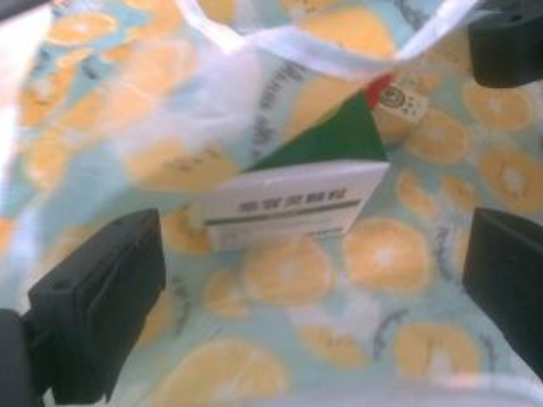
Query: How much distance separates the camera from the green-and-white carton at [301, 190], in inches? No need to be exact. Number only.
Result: 6
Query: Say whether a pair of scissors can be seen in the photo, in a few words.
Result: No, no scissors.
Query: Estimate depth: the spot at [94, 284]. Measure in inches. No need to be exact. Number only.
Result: 3
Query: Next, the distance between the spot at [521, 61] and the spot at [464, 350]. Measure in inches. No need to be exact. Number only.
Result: 5
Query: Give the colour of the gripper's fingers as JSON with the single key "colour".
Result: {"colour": "black"}
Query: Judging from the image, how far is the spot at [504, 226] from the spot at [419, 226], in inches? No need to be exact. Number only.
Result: 5
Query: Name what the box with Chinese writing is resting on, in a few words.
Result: A cloth with an orange-slice pattern
